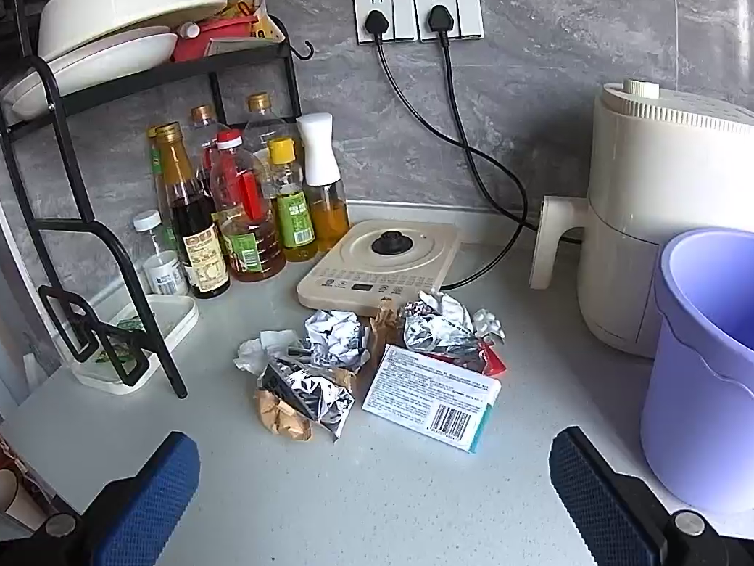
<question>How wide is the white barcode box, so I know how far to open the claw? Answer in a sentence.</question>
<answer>The span of the white barcode box from edge to edge is 0.063 metres.</answer>
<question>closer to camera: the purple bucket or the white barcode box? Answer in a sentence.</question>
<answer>In the comparison between the purple bucket and the white barcode box, the closer to the camera is the purple bucket.</answer>
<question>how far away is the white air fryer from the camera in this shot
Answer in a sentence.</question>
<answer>The camera is separated from the white air fryer by 0.292 metres.</answer>
